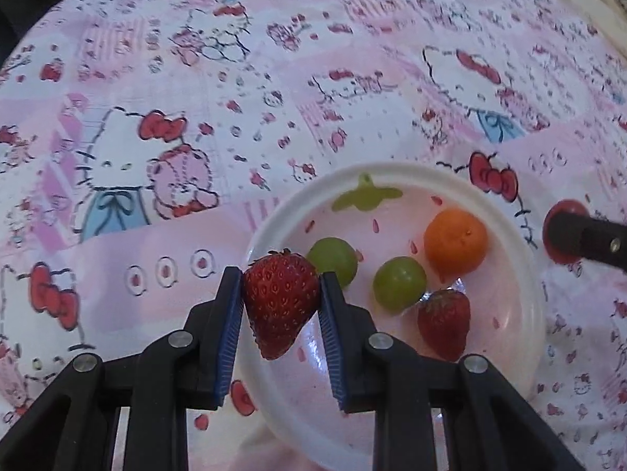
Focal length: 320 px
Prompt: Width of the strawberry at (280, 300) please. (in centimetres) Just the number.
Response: 2.6

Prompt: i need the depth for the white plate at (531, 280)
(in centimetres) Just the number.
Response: 15.9

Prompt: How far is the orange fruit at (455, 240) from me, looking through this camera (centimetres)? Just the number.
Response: 17.0

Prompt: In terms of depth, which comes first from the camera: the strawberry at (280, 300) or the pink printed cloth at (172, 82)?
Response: strawberry

